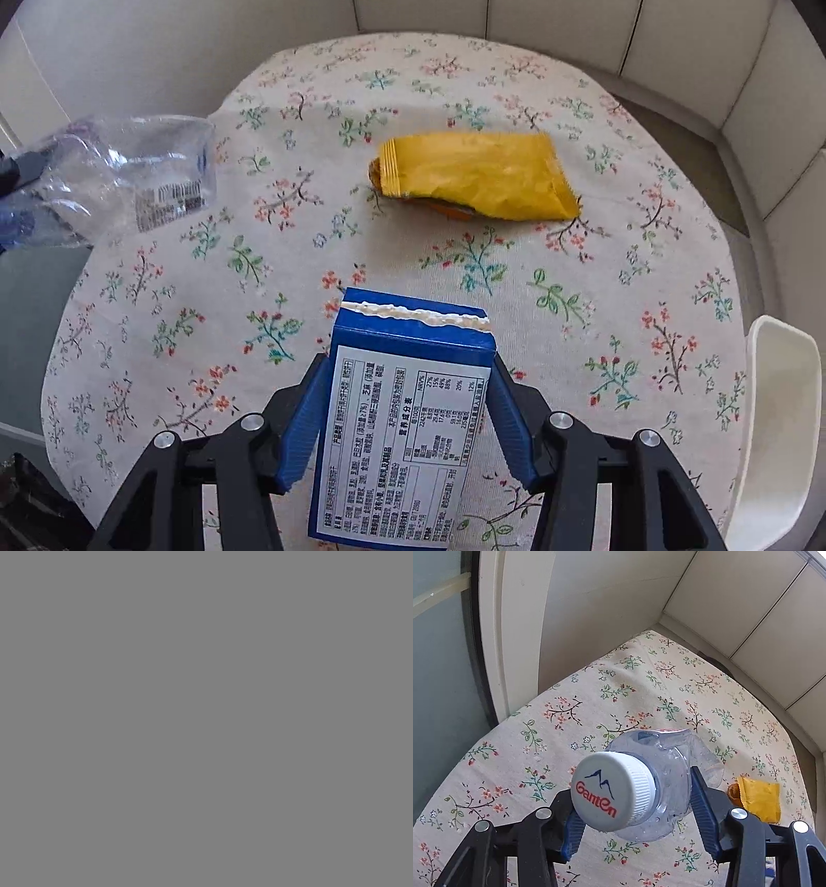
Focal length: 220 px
depth reading for the spot at pixel [495, 697] ... 214 millimetres
the spot at pixel [491, 768]–the floral tablecloth @ [573, 706] distance ... 136 millimetres
the floral tablecloth @ [573, 706] depth estimate ... 291 millimetres
the spot at pixel [700, 782] depth estimate ... 98 millimetres
depth reading for the spot at pixel [675, 685] ... 369 millimetres
camera-to-spot at pixel [801, 598] distance ... 529 millimetres
nearer of the spot at pixel [805, 781] and the spot at pixel [575, 697] ... the spot at pixel [575, 697]
